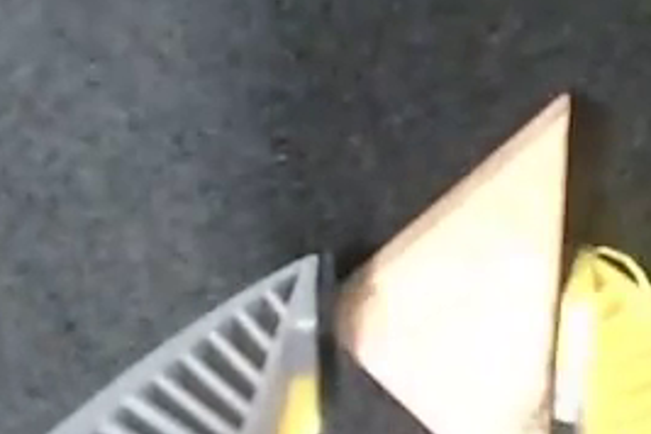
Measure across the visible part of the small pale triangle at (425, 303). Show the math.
Actual span ~ 2.3 cm
Edges: (340, 297), (557, 313)
Span in the image = sqrt((557 - 340)**2 + (313 - 297)**2) = 218 px
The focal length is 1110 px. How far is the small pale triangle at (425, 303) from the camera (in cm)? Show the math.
Distance = focal length * actual span / span in the image = 1110 * 2.3 / 218 = 11.7 cm
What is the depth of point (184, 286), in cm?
12.5
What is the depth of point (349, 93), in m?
0.115
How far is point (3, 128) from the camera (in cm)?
12.0
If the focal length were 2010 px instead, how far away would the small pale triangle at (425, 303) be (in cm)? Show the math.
Distance = focal length * actual span / span in the image = 2010 * 2.3 / 218 = 21.2 cm
